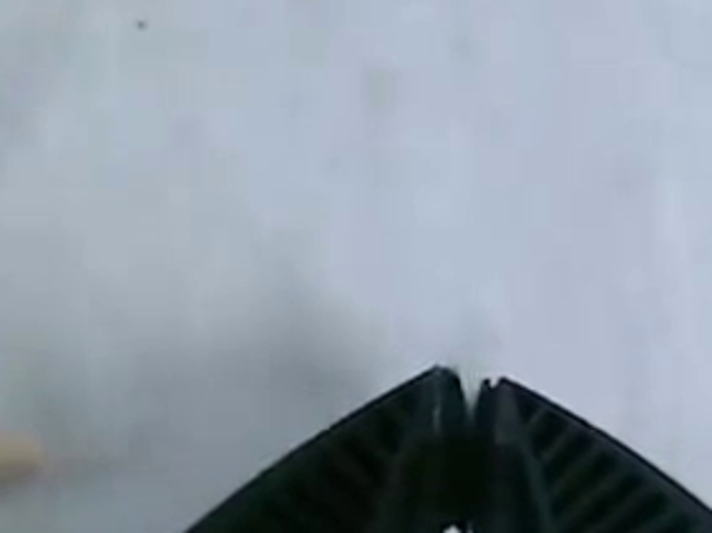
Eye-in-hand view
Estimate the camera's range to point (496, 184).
5.6 inches, roughly.
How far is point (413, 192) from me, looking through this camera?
It's about 5.6 inches away.
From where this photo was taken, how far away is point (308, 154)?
It's 5.5 inches away.
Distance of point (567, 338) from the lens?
5.6 inches, roughly.
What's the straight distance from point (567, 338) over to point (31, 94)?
Looks like 2.7 inches.
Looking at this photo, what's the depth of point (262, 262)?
Approximately 5.5 inches.
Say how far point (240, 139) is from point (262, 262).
Around 0.6 inches.
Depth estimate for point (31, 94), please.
Somewhere near 5.5 inches.
